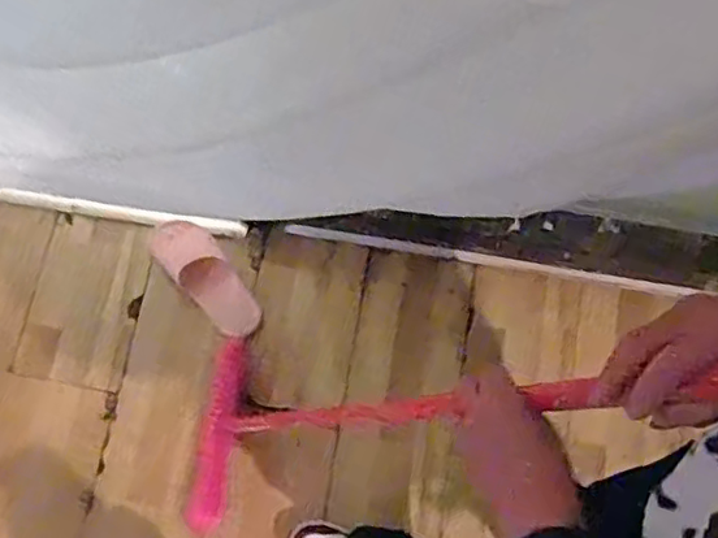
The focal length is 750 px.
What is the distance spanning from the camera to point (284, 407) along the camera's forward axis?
1370 millimetres

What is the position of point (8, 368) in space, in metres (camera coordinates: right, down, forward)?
(-0.651, 0.185, 1.390)

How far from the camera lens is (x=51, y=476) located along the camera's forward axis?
52.87 inches

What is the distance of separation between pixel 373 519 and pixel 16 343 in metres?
0.739

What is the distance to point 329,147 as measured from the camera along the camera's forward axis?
0.562 meters

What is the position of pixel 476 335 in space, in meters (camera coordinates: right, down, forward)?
(0.220, 0.125, 1.398)

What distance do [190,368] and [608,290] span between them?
78.5cm

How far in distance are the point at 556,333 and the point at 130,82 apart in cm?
102.3

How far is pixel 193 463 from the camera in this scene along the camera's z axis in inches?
52.90

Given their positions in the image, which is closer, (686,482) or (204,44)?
(686,482)

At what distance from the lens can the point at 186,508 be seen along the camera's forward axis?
1.313 metres

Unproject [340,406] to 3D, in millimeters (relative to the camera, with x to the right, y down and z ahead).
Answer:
(-35, 252, 1377)

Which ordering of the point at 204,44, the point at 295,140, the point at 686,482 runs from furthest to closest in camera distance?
1. the point at 295,140
2. the point at 204,44
3. the point at 686,482

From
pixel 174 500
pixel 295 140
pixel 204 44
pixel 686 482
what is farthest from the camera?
pixel 174 500

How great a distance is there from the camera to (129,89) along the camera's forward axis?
0.572m

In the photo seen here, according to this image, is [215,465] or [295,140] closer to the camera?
[295,140]

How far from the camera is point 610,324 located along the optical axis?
4.529 ft

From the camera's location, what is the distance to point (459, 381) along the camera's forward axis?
54.69 inches

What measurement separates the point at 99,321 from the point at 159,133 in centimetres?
86.8

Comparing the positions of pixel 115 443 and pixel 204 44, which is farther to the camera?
pixel 115 443

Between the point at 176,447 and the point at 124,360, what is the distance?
0.192 m

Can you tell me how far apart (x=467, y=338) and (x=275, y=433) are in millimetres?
395

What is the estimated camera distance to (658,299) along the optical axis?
4.522ft
